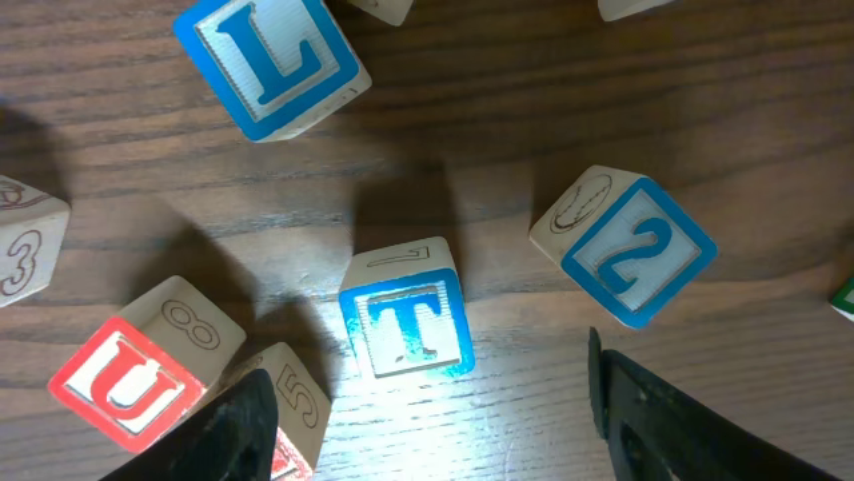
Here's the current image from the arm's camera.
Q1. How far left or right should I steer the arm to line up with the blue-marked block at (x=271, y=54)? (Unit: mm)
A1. left: 33 millimetres

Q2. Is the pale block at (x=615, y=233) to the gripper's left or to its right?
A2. right

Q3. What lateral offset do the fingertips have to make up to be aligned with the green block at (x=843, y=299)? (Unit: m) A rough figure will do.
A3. right: 0.14 metres

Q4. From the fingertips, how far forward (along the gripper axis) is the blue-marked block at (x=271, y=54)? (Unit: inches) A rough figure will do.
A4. 1 inch

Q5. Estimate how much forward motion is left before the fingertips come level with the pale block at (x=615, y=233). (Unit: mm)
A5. 25 millimetres

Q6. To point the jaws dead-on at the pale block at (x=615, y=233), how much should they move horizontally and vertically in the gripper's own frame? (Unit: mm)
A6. right: 47 millimetres and up: 29 millimetres

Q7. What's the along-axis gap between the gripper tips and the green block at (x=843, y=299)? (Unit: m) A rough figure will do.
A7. 0.05 metres

